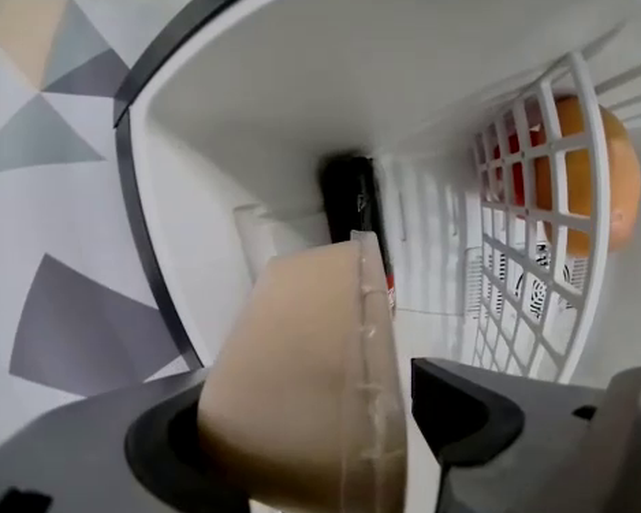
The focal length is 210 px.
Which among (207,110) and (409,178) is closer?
(207,110)

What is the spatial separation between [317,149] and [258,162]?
0.204 feet

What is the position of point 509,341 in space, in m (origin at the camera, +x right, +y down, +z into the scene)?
(0.153, 0.069, 0.122)

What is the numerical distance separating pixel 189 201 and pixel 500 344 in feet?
0.829

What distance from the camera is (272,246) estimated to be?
0.420 ft

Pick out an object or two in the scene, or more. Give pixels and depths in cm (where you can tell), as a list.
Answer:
- wire shelf (533, 245)
- container (302, 389): 7.9 cm

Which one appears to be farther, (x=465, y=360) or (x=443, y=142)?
(x=465, y=360)

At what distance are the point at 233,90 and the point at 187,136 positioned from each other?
0.092 ft

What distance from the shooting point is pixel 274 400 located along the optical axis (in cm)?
7.7

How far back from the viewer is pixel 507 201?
11.7cm

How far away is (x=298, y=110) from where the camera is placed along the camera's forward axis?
0.090 metres

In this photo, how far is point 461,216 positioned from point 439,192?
3.7 centimetres

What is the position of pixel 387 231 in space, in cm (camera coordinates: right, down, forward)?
(7.8, -2.9, 23.3)

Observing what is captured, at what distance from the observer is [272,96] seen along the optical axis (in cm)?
7.4

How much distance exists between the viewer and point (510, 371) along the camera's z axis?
0.116 meters

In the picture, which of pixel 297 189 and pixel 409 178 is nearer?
pixel 297 189

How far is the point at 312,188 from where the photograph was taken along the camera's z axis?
0.599 feet

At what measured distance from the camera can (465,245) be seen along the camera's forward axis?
20.7 centimetres
